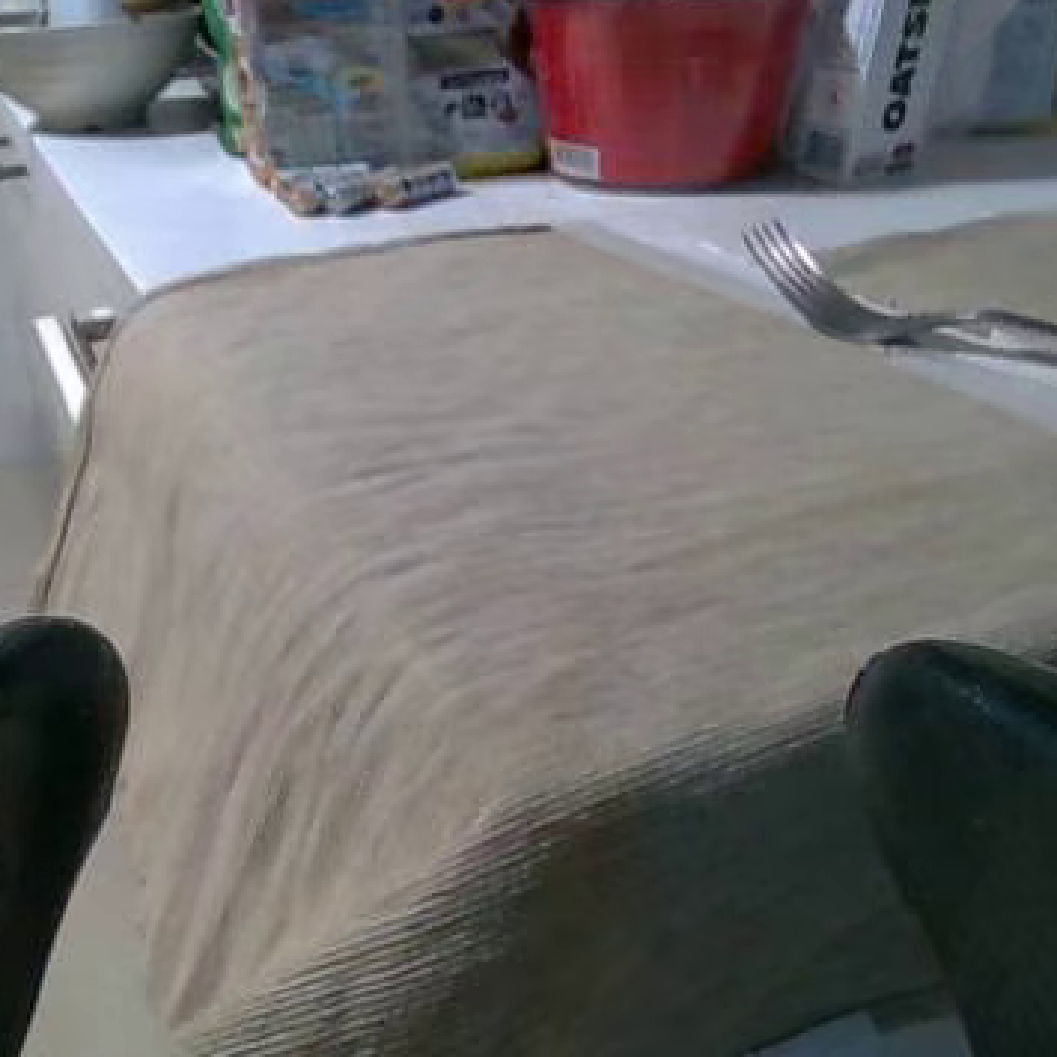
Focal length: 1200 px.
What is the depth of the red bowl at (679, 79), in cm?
52.2
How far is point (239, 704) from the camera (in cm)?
26.6
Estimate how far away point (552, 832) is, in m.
0.18
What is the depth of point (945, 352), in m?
0.34
